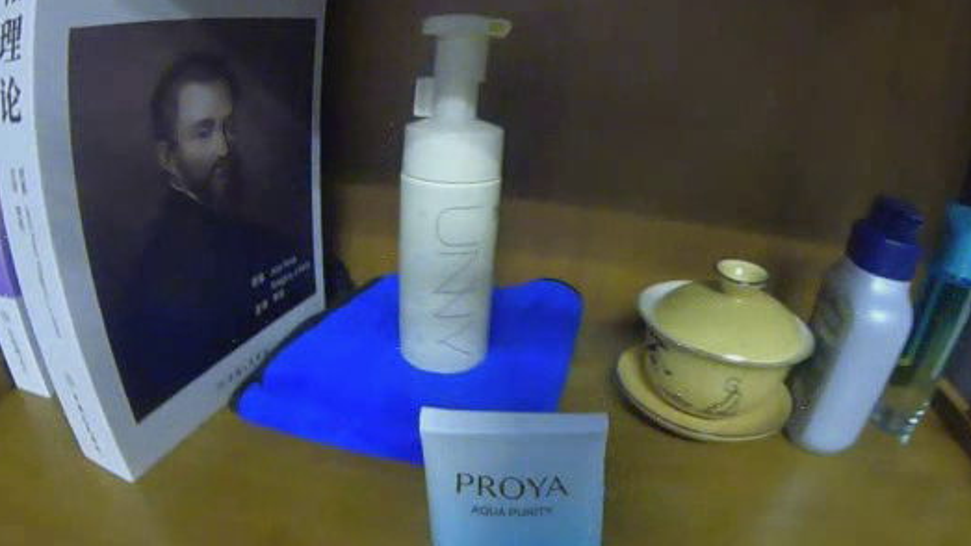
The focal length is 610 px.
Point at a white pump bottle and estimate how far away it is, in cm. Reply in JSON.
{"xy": [446, 143], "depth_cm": 22.2}
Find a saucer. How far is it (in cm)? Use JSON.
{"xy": [760, 422], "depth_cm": 25.6}
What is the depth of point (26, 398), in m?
0.237
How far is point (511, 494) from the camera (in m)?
0.121
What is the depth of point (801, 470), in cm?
25.0
